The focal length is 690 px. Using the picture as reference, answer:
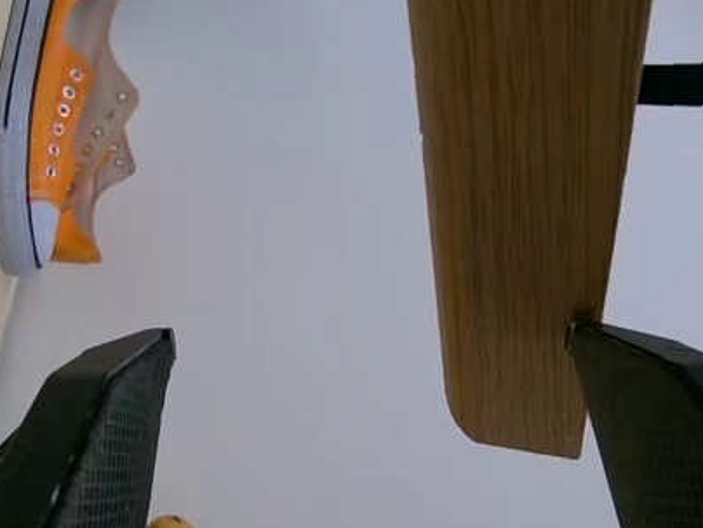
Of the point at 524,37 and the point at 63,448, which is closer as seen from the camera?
the point at 63,448

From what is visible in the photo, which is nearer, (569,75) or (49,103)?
(569,75)

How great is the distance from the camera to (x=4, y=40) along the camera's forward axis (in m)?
0.46

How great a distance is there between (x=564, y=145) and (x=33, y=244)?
0.44 m

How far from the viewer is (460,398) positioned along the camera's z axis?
13.6 centimetres

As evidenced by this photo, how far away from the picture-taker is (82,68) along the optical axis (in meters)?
0.52

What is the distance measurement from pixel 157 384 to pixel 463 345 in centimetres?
5.8

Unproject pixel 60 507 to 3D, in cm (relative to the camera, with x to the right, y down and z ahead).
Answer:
(-2.6, 2.2, 5.8)

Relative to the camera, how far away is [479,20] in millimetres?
92

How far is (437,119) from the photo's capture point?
10.4cm

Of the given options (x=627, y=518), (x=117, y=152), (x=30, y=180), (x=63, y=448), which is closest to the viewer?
(x=63, y=448)

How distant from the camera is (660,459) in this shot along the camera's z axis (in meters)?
0.08

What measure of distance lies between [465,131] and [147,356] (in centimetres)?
5.6

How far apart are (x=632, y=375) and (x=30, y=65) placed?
0.47 meters

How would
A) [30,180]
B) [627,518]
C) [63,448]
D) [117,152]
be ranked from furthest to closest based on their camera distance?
[117,152], [30,180], [627,518], [63,448]

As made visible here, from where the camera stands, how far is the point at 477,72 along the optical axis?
0.316ft

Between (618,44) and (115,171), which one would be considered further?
(115,171)

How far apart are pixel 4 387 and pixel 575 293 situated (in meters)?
0.57

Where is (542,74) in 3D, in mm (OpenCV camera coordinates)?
(25, -25, 93)

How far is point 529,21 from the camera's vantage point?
0.292 ft

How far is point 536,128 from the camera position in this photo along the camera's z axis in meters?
0.10

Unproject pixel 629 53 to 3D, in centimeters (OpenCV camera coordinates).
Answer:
(3.5, -2.7, 9.0)
